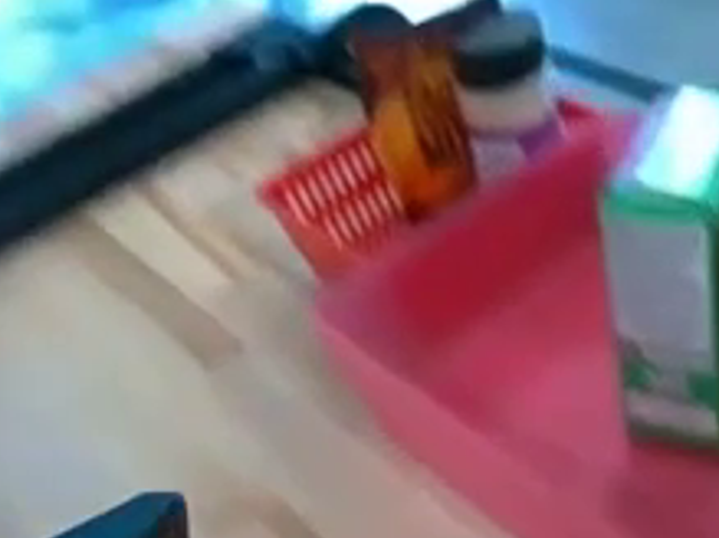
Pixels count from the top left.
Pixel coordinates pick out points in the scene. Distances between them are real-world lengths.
Can you estimate how far the spot at (684, 224) is from the spot at (572, 444)?
13.1 centimetres.

For this image, determine the depth of the spot at (438, 428).
40.1 centimetres.

From where this photo was taken, how far away is the spot at (559, 513)?
35.0 centimetres.

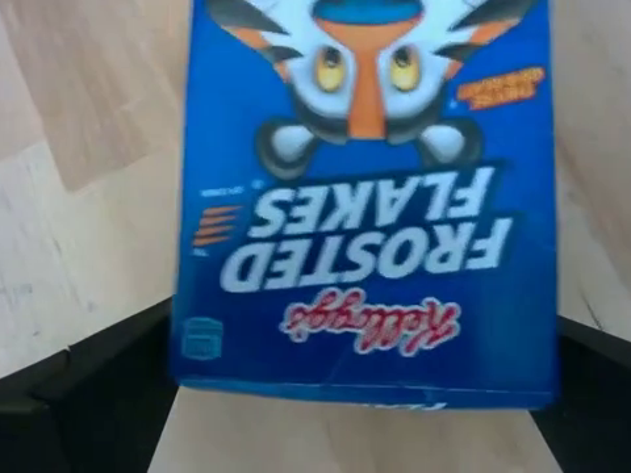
Can you estimate how far the spot at (601, 354) is from the spot at (312, 61)?
7.7 centimetres.

For this image, determine the depth of the spot at (526, 34).
8.4 centimetres.

From where this photo was taken, how far away is the spot at (230, 88)?
8.6 centimetres.

